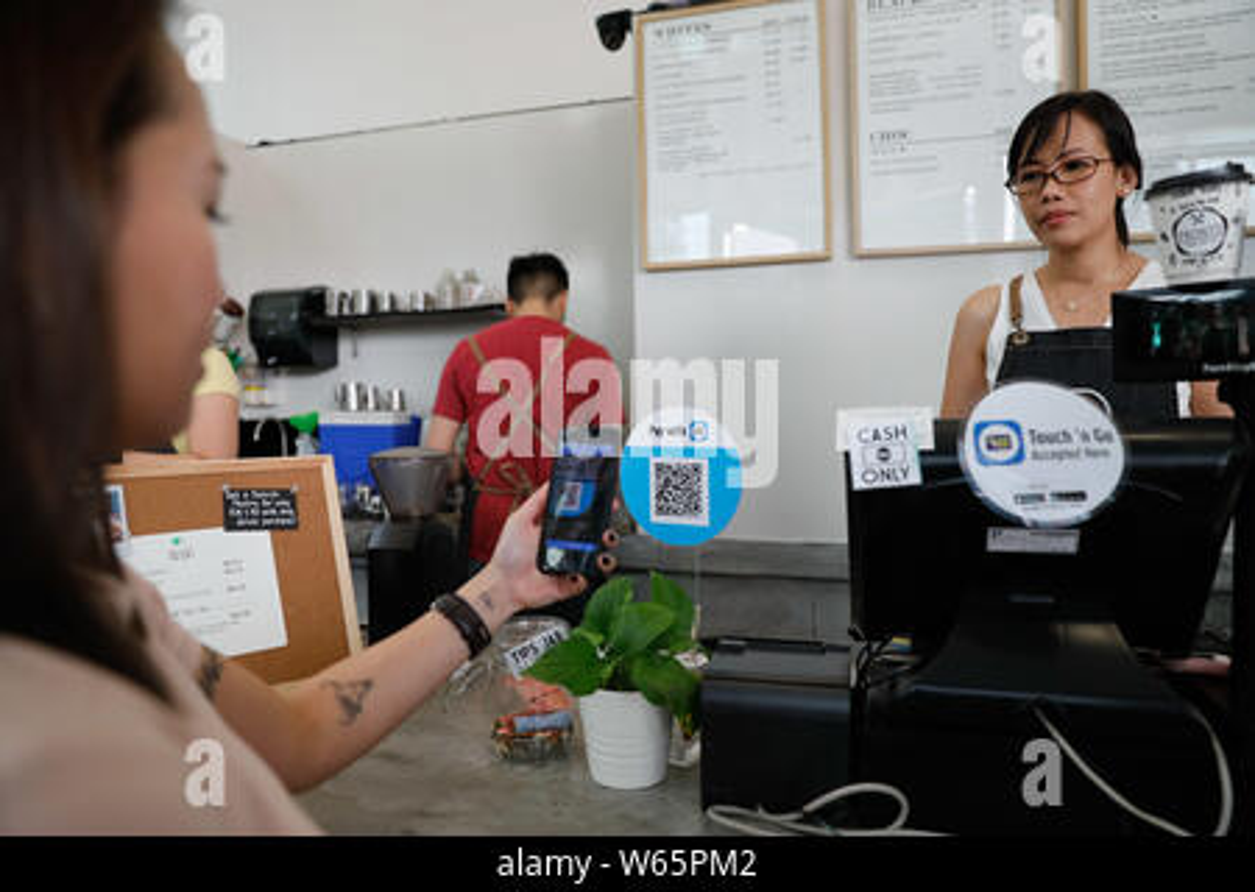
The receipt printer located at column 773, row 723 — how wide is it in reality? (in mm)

142

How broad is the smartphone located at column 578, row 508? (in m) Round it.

0.06

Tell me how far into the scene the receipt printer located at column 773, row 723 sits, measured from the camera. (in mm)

745

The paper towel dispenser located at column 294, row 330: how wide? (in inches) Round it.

12

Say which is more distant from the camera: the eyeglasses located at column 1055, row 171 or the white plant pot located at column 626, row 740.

eyeglasses

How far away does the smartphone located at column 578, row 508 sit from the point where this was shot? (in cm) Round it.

89

